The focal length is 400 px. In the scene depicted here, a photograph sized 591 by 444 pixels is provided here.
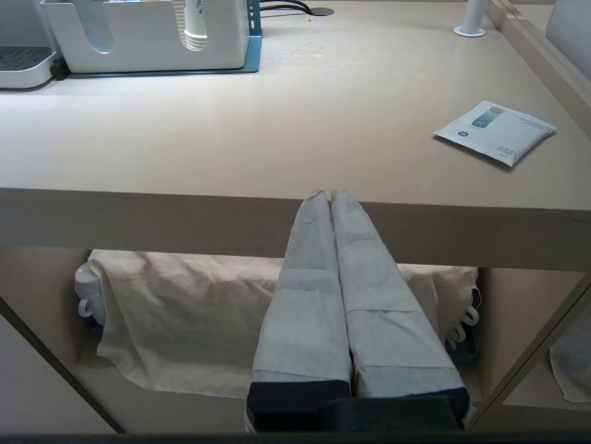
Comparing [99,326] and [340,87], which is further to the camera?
[99,326]

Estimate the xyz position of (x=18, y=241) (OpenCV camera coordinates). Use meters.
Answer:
(-0.348, 0.024, 0.503)

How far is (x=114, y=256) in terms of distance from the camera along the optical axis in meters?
0.757

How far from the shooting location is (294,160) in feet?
1.503

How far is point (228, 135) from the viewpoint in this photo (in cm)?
49.7

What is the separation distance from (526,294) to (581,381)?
0.994 feet

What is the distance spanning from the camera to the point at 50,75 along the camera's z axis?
613mm

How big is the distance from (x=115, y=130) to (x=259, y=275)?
352 mm

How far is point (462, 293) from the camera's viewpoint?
0.705 meters

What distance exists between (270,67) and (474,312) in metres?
0.552

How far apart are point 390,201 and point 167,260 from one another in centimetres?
49.9

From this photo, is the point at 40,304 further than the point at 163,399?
No

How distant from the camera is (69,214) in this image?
0.452 meters

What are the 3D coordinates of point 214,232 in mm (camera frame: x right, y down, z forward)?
(-90, 12, 451)

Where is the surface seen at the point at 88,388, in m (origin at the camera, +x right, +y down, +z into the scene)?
(-0.434, 0.350, 0.839)

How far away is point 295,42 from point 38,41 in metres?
0.416

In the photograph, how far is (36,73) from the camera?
591 mm

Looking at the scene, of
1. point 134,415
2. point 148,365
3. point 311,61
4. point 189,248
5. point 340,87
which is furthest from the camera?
point 134,415

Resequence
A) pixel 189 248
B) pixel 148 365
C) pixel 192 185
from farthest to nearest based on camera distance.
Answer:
pixel 148 365
pixel 189 248
pixel 192 185

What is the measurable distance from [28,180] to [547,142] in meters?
0.593

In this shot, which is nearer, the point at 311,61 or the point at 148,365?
the point at 311,61

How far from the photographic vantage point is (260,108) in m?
0.545

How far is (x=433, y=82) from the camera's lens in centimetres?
59.4
